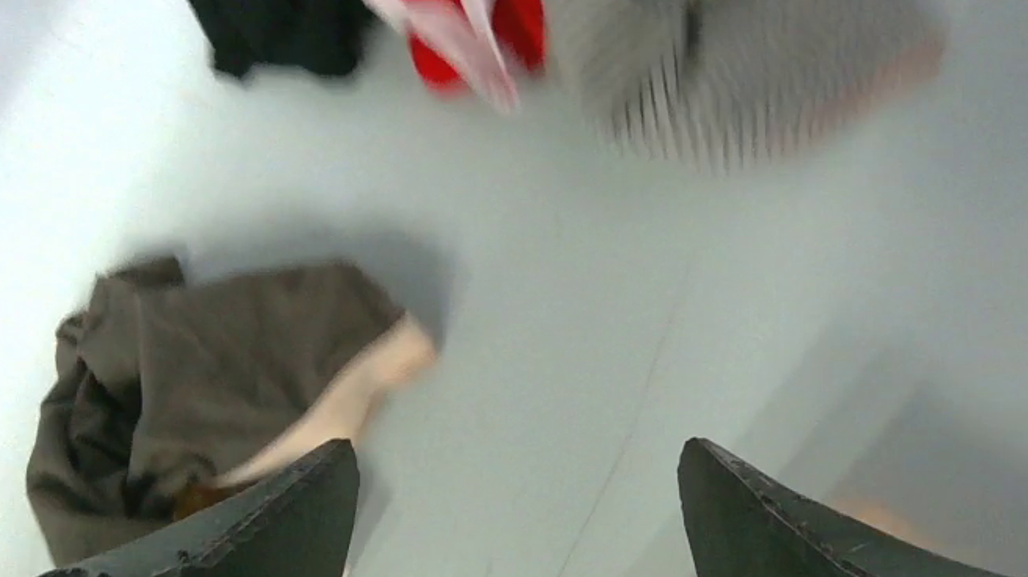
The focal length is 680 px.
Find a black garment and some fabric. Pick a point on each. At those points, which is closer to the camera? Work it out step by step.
Black garment: at (301, 33), depth: about 33.4 cm
Fabric: at (715, 83), depth: about 28.0 cm
Comparison: 28.0 < 33.4
Closer to the camera: fabric
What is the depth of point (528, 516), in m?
0.32
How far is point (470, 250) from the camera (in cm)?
33.6
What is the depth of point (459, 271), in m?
0.34
